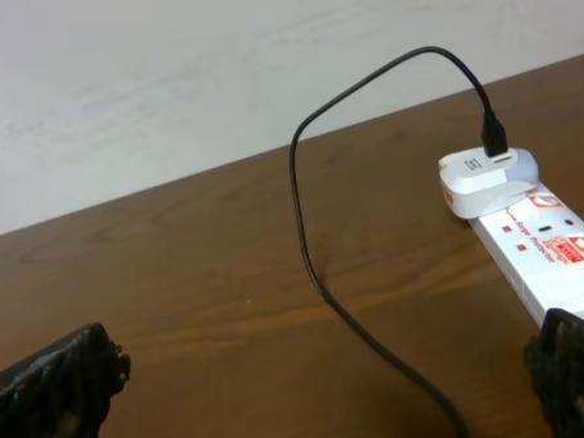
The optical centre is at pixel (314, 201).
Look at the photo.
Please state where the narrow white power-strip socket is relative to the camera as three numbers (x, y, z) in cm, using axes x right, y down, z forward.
[15.7, 4.4, 25.8]
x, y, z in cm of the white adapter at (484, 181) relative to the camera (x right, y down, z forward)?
[12.8, -1.5, 31.7]
